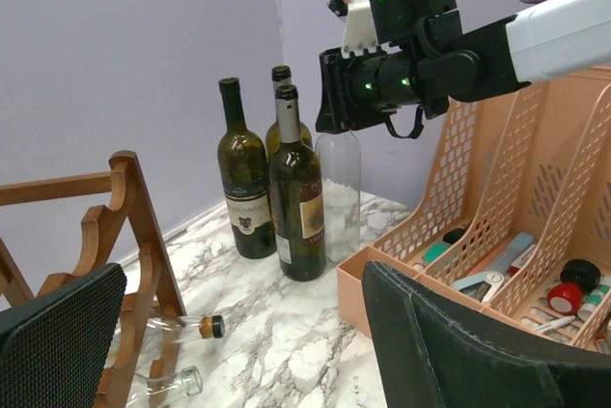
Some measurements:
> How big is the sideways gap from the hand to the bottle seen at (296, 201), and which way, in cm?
5.6 cm to the right
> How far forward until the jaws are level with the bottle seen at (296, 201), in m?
0.303 m
